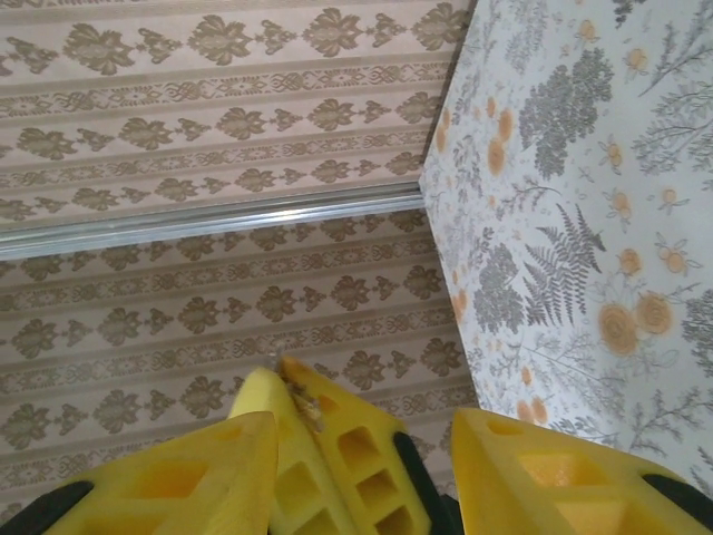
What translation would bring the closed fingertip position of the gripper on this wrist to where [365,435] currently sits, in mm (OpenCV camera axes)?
(0, 9, 23)

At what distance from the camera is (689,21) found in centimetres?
24.3

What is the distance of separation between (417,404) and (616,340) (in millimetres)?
439

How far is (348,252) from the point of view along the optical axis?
0.828 meters

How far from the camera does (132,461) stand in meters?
0.071

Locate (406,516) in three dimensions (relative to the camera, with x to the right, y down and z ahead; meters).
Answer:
(0.012, 0.063, 0.110)

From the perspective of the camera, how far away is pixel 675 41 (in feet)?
0.830

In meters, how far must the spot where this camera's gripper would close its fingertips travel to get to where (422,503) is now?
0.035

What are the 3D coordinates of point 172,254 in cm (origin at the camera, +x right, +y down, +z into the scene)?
(-34.8, -2.3, 80.3)

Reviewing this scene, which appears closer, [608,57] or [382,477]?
[382,477]

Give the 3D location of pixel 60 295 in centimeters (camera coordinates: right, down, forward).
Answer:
(-52.8, 5.1, 76.0)

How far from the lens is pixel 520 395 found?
51.4 cm

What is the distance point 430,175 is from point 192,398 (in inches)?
21.25

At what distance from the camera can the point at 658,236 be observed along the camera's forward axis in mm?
284

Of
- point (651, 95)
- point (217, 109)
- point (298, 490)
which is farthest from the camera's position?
point (217, 109)

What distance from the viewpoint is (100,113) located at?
571 mm

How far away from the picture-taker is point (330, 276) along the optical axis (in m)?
0.807

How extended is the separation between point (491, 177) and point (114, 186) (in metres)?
0.595

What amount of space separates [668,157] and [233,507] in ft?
1.022

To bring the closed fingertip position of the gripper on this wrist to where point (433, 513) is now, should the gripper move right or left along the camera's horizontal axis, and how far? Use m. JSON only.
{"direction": "right", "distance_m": 0.018}

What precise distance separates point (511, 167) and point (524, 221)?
59 millimetres

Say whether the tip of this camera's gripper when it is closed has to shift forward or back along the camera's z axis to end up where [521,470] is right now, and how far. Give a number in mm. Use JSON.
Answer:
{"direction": "back", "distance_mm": 27}

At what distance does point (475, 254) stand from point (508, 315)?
0.108m

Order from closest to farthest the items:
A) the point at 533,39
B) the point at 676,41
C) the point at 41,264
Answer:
the point at 676,41, the point at 533,39, the point at 41,264

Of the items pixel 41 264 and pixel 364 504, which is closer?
pixel 364 504

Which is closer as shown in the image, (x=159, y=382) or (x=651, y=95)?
(x=651, y=95)

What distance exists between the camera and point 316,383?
11.5cm
